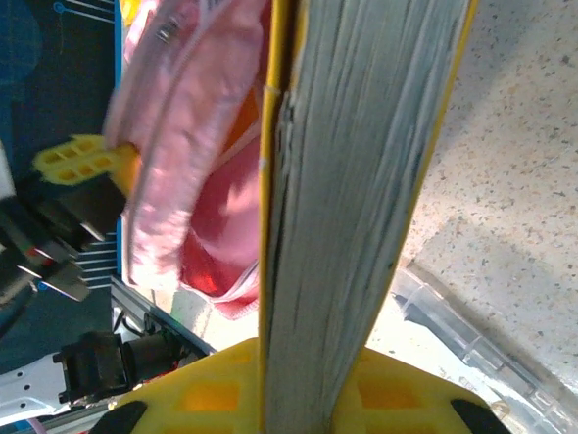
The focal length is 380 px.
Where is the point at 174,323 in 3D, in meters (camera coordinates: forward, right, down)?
(0.575, -0.171, 0.160)

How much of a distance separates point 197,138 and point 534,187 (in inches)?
7.45

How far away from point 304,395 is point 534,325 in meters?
0.203

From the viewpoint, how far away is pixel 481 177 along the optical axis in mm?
227

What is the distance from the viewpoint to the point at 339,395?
0.208ft

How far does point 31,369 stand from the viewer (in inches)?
17.67

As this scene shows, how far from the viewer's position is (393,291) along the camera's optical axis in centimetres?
27.1

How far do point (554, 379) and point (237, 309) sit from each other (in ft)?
0.756

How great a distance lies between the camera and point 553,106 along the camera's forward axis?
0.197m

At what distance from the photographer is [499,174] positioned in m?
0.219

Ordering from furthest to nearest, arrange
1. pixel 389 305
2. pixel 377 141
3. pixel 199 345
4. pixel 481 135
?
pixel 199 345
pixel 389 305
pixel 481 135
pixel 377 141

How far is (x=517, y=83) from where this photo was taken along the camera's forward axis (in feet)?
0.687

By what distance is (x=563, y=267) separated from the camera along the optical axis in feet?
0.646

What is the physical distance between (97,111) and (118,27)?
17.0 centimetres

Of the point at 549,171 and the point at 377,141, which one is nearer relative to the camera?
the point at 377,141

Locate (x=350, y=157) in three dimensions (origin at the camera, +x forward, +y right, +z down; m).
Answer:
(0.049, 0.008, -0.008)

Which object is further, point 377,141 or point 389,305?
point 389,305
